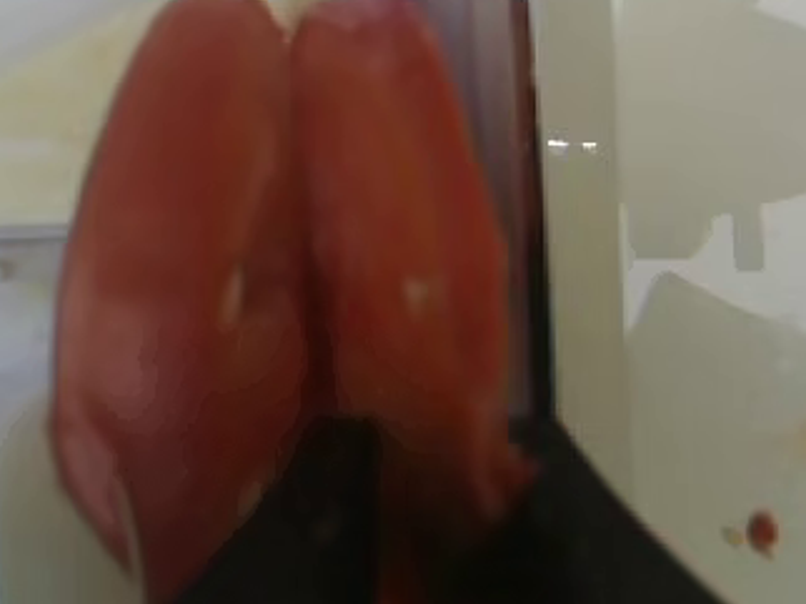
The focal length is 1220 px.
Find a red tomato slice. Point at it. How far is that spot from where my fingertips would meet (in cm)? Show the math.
Where the fingertips would meet: pixel (442, 506), depth ~ 12.1 cm
Red tomato slice: pixel (181, 319), depth ~ 10.4 cm
Ahead = object depth - fingertip depth = 10.4 - 12.1 = -1.7 cm
Right of the fingertips ~ -2.2 cm
Down from the fingertips ~ -2.0 cm
Total distance = sqrt(ahead**2 + right**2 + down**2) = sqrt((-1.7)**2 + (-2.2)**2 + (-2.0)**2) = 3.4 cm
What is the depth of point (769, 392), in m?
0.158
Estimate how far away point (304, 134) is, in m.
0.118
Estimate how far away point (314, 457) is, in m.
0.106
